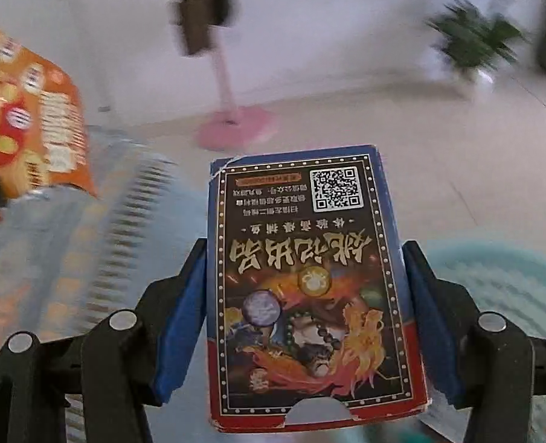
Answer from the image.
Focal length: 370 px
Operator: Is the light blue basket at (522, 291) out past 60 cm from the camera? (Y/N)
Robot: N.
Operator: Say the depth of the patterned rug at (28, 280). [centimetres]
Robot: Approximately 28 cm.
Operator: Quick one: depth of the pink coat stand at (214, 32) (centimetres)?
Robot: Approximately 135 cm.
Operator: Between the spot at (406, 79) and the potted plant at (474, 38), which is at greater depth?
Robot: The spot at (406, 79).
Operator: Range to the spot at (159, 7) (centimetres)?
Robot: Approximately 148 cm.
